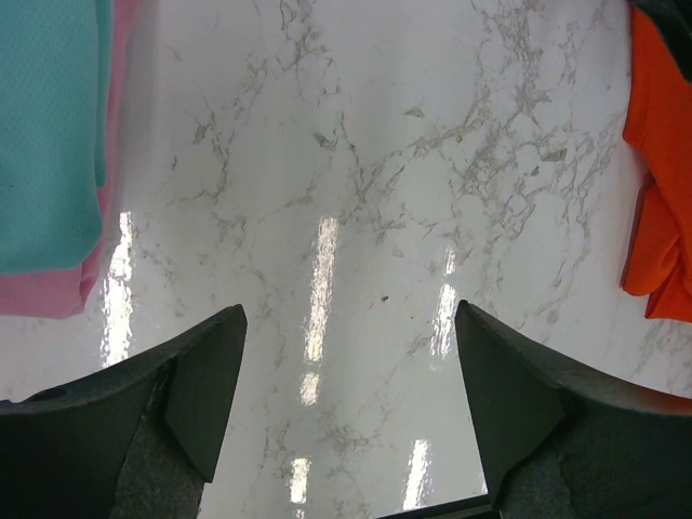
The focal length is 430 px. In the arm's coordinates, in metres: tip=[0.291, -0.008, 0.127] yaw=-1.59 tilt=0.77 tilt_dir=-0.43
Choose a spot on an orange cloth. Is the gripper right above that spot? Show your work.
Orange cloth: pixel (660, 116)
Going straight down, the gripper lands at: (280, 257)
Error right in the image ~ 0.303 m
Error up in the image ~ 0.095 m
Image right, in the arm's axes = (cos(yaw), sin(yaw)) = (cos(-1.59), sin(-1.59)) = (-0.019, -1.000)
Image up, in the arm's axes = (-sin(yaw), cos(yaw)) = (1.000, -0.019)
Move = error right * image right + error up * image up = 0.303 * (-0.019, -1.000) + 0.095 * (1.000, -0.019) = (0.089, -0.305) m
New position = tip + move = (0.291, -0.008) + (0.089, -0.305) = (0.380, -0.313) m
Length of the move = sqrt(0.089**2 + (-0.305)**2) = 0.318 m
Lined up (within 0.02 m)? 0.318 >= 0.02, so no
